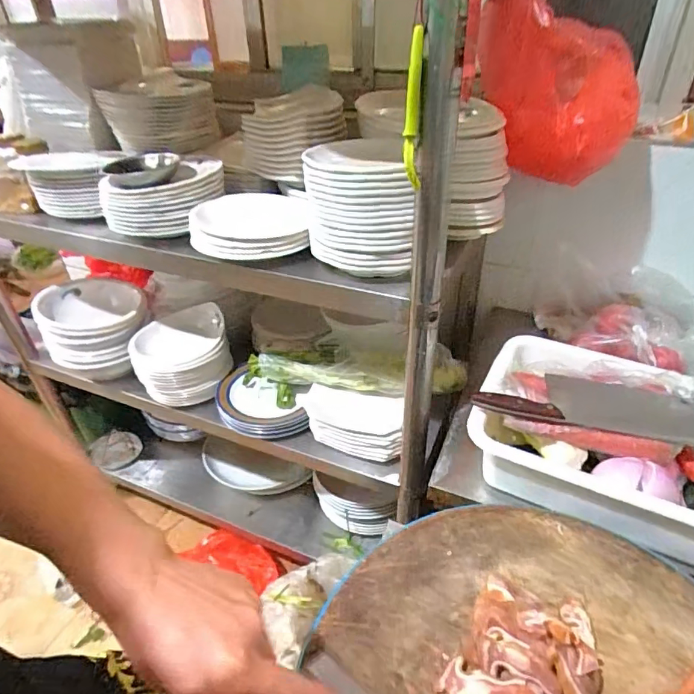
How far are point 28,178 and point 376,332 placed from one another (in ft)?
2.531

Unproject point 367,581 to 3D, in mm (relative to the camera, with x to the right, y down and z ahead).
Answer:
(20, 228, 462)

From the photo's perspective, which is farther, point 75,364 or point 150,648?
point 75,364

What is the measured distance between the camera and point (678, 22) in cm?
86.5

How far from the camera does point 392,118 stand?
31.78 inches

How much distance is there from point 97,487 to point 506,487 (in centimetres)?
54.1

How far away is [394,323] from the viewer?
38.76 inches

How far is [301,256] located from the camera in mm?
750

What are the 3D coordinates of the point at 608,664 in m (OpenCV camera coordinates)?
(0.224, 0.272, 0.405)

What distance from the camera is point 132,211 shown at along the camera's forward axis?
85.1 centimetres

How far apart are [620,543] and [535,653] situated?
16.8 cm

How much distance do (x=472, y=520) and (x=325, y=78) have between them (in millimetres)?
930

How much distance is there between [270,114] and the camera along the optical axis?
3.018ft

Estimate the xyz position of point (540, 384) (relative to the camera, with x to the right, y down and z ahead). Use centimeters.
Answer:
(28.9, 5.5, 70.7)

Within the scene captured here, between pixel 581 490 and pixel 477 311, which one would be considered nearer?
pixel 581 490

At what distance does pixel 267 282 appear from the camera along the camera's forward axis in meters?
0.764

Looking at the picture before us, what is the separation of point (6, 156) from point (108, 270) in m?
0.350

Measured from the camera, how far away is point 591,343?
887 millimetres

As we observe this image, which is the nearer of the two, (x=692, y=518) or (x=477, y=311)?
(x=692, y=518)

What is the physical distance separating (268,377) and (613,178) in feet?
2.650

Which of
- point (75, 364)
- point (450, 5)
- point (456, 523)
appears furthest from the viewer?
point (75, 364)

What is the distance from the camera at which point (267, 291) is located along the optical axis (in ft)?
2.551

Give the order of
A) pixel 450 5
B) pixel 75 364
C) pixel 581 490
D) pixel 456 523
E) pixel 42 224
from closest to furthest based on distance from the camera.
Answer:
pixel 450 5 → pixel 456 523 → pixel 581 490 → pixel 42 224 → pixel 75 364
